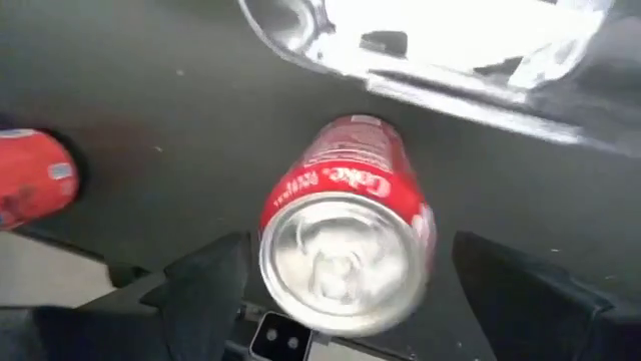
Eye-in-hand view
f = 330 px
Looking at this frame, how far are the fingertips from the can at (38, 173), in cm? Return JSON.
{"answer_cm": 23.9}
